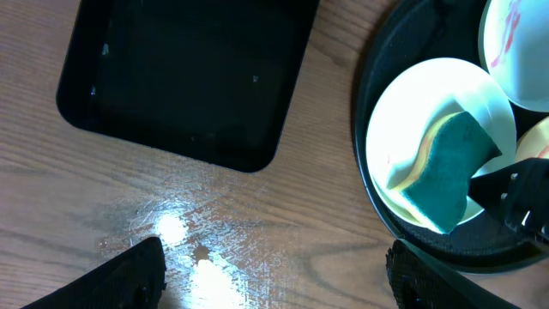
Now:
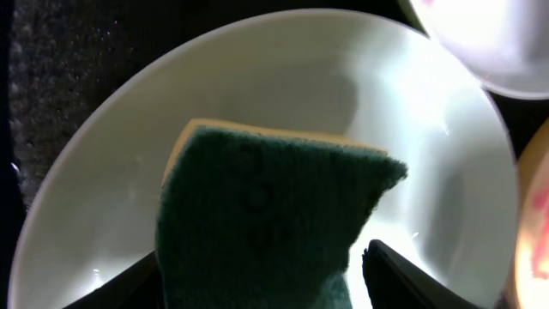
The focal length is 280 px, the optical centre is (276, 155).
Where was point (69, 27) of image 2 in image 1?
[379, 57]
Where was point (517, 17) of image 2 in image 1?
[512, 80]
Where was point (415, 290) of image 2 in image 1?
on the gripper
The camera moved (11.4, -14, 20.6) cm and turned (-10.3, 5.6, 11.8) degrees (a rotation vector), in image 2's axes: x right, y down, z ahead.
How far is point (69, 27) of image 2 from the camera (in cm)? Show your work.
In image 1: (379, 57)
Lens distortion: small
Without the rotation = (379, 57) rotated by (10.3, -5.6, -11.8) degrees = (328, -18)
Parallax in x = 328 - 69 = 259 px
Pixels from centre = 328 - 276 = 52 px
Depth = (focal length · move right - pixels from centre · move ahead) / parallax = (280 · 11.4 - 52 · 20.6) / 259 = (3192 - 1071.2) / 259 = 2120.8 / 259 = 8.2 cm
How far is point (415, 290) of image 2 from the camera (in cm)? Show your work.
In image 1: it moves with the camera, so can't triangulate
Depth ≈ 6.3 cm
